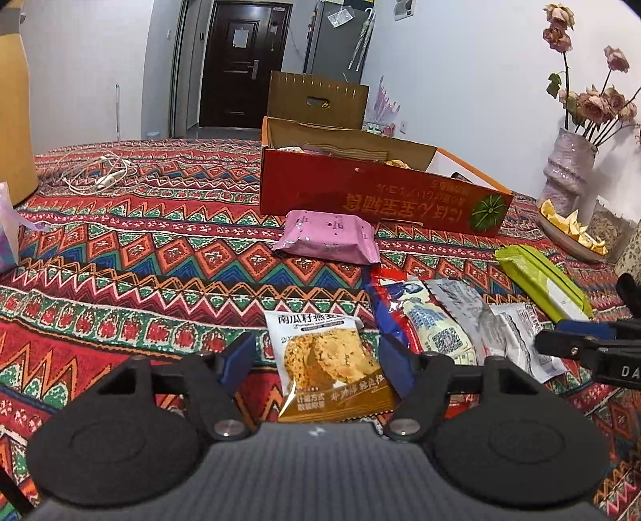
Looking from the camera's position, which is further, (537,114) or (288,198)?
(537,114)

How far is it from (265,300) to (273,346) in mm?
48

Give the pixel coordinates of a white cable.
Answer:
(100, 176)

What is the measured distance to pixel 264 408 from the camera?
0.134 metres

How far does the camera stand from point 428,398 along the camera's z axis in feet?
0.232

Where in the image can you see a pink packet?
[331, 237]

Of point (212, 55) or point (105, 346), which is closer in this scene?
point (105, 346)

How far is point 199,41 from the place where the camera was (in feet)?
9.991

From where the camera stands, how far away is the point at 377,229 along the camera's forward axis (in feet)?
1.043

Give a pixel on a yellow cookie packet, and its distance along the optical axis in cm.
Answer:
(331,367), 14.3 cm

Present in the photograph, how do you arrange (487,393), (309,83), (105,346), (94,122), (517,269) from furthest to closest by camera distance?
1. (94,122)
2. (309,83)
3. (517,269)
4. (105,346)
5. (487,393)

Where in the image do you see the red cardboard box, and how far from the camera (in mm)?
(381, 200), 310 mm

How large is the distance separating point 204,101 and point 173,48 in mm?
1536

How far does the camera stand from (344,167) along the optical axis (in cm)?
28.1

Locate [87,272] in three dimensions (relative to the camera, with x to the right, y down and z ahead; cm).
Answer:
(-17.7, 0.4, 18.0)

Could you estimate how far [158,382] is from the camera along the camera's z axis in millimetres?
85

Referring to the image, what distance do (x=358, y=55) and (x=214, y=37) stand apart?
8.066 ft

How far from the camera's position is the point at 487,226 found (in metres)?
0.355

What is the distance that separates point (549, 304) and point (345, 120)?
1059 mm

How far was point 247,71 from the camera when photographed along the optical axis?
12.059 feet

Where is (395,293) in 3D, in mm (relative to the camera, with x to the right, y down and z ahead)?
(53, 18, 201)
